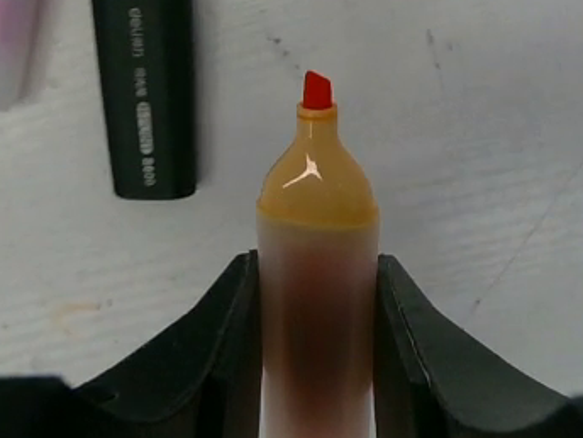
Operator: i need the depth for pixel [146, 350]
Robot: 9.4 centimeters or so.
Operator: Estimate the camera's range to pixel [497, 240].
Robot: Pixel [497, 240] sits about 19.7 centimeters away.
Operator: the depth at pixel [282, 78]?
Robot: 18.7 centimeters or so.
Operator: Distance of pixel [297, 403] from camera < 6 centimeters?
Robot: nope
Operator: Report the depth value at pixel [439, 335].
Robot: Looks like 9.8 centimeters.
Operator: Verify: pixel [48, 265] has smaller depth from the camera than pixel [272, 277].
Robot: nope
